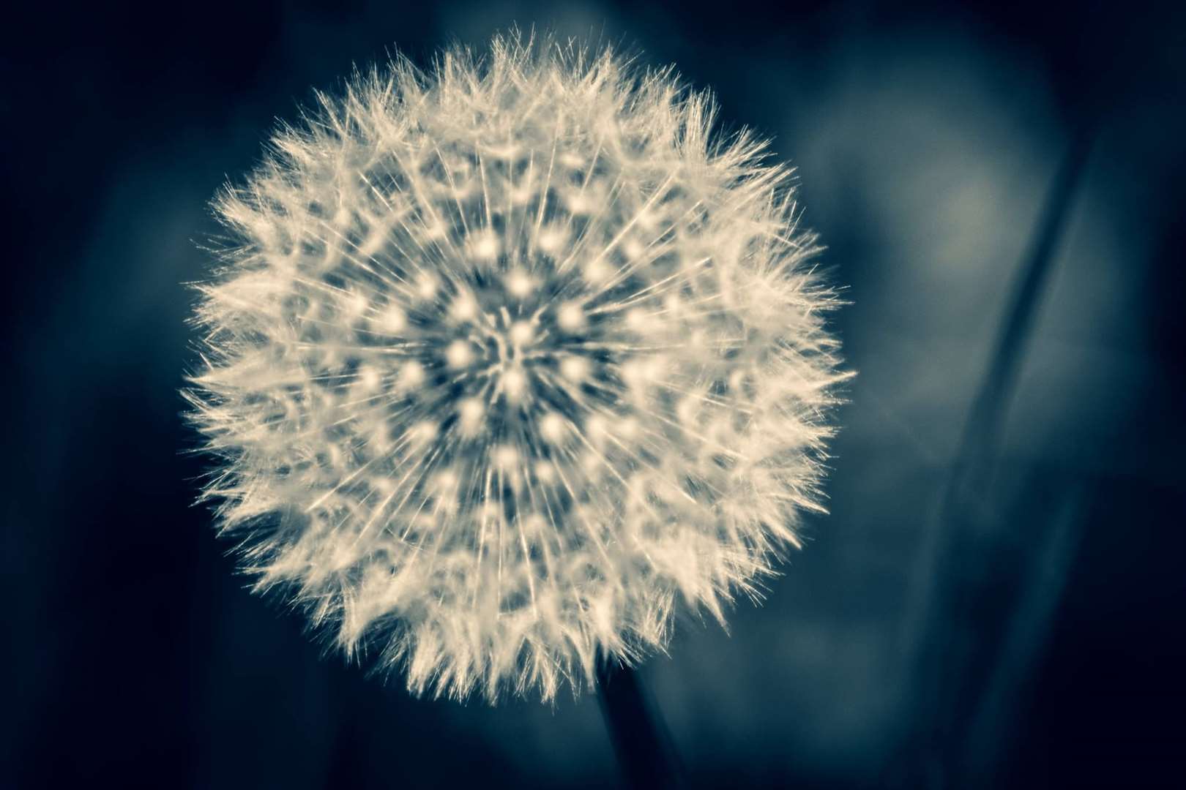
Input: Let me know the depth of the dandelion seed located at [514, 367]. (Unit: mm) A rough figure will do. Digits only.
Output: 47
Input: Width across the dandelion seed located at [514, 367], please. (Unit: mm) A rough figure will do. Digits only.
Output: 45
